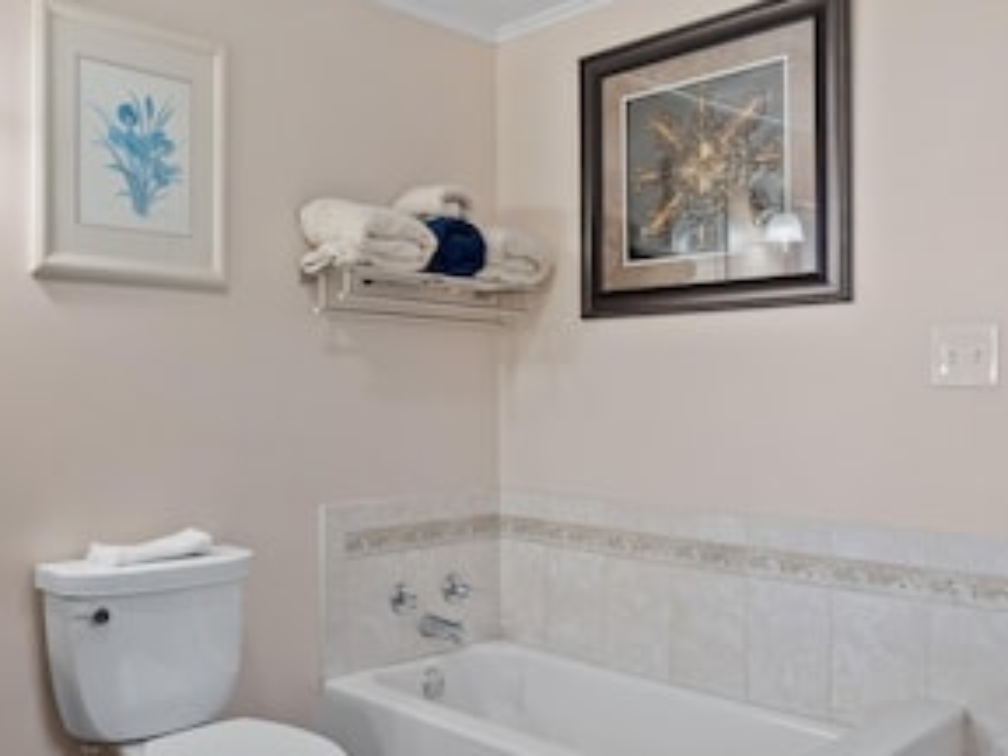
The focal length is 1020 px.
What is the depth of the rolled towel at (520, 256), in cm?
291.1
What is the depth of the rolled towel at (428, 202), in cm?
277.7
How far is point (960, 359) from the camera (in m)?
2.16
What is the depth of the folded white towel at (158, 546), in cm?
221.7
